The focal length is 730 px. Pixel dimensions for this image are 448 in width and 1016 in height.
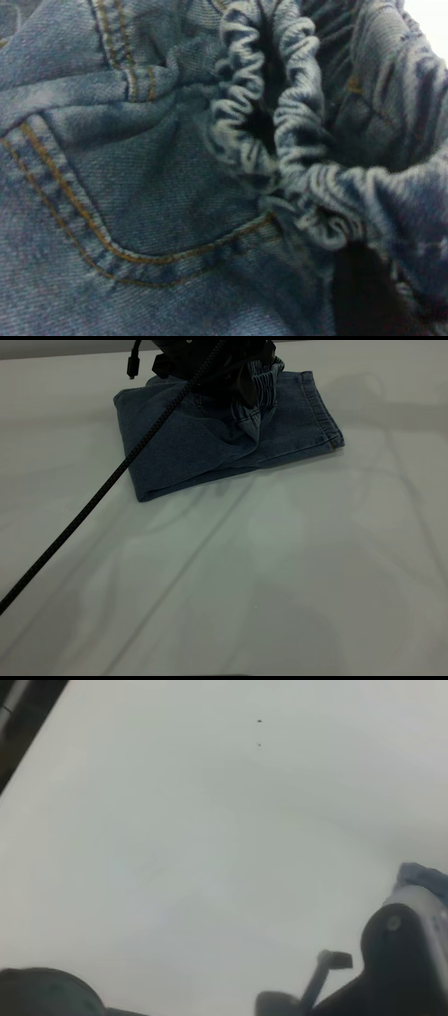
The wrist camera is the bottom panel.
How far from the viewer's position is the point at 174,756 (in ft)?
2.367

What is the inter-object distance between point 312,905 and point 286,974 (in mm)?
54

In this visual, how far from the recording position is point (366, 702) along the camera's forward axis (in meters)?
0.586

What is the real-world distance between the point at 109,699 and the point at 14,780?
181 mm

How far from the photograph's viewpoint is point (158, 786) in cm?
72.1

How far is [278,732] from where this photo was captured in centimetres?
63.8

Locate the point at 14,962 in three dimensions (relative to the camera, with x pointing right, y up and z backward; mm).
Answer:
(-225, -123, -783)

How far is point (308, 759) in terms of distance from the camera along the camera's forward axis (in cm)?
60.6

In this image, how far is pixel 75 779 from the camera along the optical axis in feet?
2.707

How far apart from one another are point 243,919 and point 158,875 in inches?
4.66

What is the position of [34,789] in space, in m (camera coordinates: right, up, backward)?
(-0.229, 0.071, -0.880)

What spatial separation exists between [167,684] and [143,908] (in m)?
0.248

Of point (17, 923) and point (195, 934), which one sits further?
point (17, 923)

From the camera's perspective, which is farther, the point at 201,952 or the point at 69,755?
the point at 69,755

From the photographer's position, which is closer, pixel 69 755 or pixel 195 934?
pixel 195 934

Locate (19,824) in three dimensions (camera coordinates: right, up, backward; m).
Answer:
(-0.245, 0.028, -0.874)

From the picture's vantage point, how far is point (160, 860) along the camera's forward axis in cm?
68.2

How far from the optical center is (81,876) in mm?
755

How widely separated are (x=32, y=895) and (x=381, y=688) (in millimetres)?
438

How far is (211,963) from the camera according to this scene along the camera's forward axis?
596mm

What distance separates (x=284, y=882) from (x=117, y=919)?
0.631 ft
